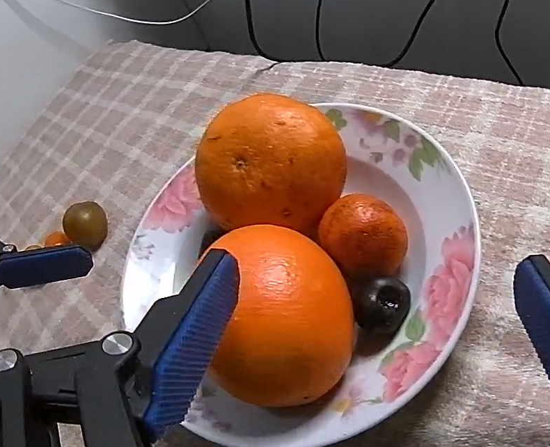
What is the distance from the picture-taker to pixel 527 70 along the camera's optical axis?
33.7 cm

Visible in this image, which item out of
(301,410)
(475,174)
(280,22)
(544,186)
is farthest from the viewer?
(280,22)

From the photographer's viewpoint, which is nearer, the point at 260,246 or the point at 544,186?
the point at 260,246

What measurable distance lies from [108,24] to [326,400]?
1.837 ft

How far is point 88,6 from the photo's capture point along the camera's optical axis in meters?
0.490

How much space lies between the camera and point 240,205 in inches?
7.45

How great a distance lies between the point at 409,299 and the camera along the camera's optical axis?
0.549ft

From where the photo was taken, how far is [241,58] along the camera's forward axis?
36.2 centimetres

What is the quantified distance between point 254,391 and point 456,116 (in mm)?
189

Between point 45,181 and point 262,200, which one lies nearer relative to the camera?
point 262,200

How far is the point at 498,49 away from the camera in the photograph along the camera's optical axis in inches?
13.22

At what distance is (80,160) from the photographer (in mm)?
376

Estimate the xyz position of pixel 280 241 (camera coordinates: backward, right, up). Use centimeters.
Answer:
(-15.8, 0.2, -0.7)

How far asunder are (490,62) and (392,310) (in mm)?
317

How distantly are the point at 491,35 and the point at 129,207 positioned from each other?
349 millimetres

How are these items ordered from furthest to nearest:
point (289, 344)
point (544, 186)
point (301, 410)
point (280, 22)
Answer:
point (280, 22) > point (544, 186) > point (301, 410) > point (289, 344)

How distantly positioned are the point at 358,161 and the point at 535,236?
0.319ft

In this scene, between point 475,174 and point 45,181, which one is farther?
point 45,181

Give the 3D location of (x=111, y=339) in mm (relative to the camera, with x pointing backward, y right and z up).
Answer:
(-86, -36, -26)

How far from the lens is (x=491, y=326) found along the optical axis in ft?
0.539

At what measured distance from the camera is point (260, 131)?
184 mm

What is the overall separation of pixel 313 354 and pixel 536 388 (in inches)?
3.65

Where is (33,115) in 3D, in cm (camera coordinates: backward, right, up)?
(-49.1, -32.8, 12.1)
